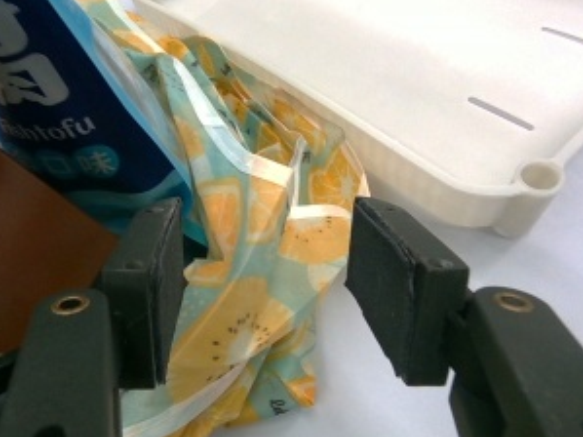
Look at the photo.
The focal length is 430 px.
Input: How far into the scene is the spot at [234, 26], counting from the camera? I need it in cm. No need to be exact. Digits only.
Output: 31
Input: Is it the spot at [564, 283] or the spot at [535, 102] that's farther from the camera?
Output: spot at [535, 102]
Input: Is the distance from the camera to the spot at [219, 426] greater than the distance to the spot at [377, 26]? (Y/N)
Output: N
